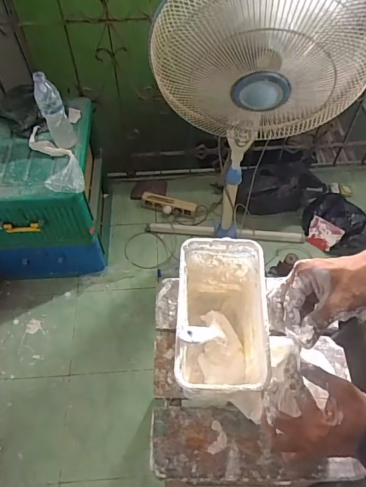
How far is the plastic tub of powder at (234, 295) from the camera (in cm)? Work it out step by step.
Opposite edges: (222, 238), (221, 394)
Actual size: about 21.6 cm
Apparent size = sqrt((222 - 221)^2 + (394 - 238)^2) = 156 px
Focal length: about 380 px
Depth = focal length * actual size / apparent size = 380 * 21.6 / 156 = 52.6 cm
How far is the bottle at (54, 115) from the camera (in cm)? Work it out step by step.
Opposite edges: (37, 71), (68, 149)
Actual size: about 23.1 cm
Apparent size = sqrt((68 - 37)^2 + (149 - 71)^2) = 84 px
Depth = focal length * actual size / apparent size = 380 * 23.1 / 84 = 104.5 cm
